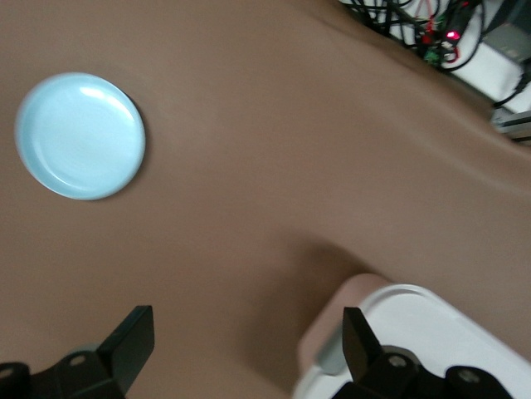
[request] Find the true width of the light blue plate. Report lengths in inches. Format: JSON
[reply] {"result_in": 7}
